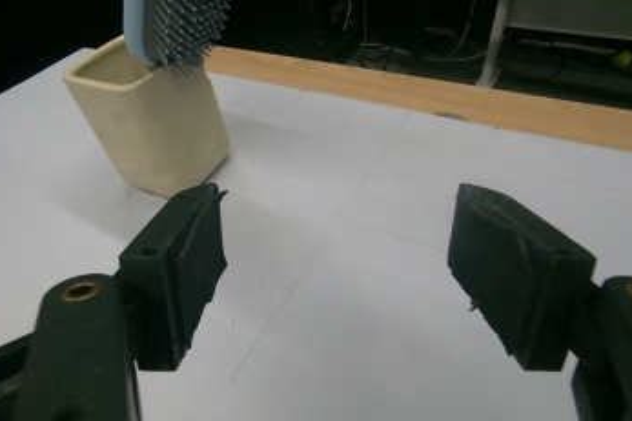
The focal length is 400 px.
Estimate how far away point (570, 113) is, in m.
0.38
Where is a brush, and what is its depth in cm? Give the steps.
Location: (173, 11)
Edge pixels: (124, 28), (221, 28)
Span in pixels = 221 - 124 = 97 px
True span ≈ 6.1 cm
Depth = focal length * true span / span in pixels = 400 * 6.1 / 97 = 25.2 cm
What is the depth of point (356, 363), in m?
0.22
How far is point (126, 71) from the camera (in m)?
0.33
